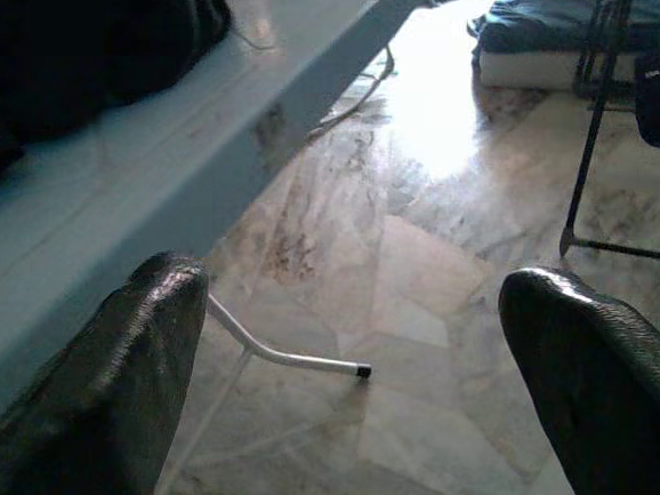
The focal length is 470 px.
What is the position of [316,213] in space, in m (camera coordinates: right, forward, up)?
(-0.035, 1.305, 0.096)

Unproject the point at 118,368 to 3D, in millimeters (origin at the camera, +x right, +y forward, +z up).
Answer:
(-28, 61, -16)

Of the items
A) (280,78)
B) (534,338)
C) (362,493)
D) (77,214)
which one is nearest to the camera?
(534,338)

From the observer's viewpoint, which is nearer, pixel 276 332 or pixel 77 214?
pixel 77 214

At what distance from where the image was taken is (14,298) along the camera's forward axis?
151 mm

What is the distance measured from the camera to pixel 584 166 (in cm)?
101.1

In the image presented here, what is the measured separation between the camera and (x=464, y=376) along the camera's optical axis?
0.895m

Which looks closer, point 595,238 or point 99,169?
point 99,169

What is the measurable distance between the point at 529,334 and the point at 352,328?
930 mm

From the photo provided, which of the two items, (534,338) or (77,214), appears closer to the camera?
(534,338)

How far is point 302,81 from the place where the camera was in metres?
0.245

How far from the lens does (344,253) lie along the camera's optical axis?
117.9 cm

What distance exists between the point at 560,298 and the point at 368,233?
1136 mm

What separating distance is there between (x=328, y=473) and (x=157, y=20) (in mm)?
777

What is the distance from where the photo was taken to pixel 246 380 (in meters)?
0.956

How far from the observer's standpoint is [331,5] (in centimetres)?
32.2

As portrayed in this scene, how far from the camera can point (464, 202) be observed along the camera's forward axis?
1.251 metres

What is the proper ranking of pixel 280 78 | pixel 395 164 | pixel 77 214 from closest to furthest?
pixel 77 214 → pixel 280 78 → pixel 395 164

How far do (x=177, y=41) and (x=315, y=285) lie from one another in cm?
88.5

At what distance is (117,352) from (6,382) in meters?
0.101

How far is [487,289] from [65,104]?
0.948m

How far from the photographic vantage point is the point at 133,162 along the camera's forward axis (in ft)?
0.669

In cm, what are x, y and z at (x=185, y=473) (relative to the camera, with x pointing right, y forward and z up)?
(-26.5, 84.5, -41.6)
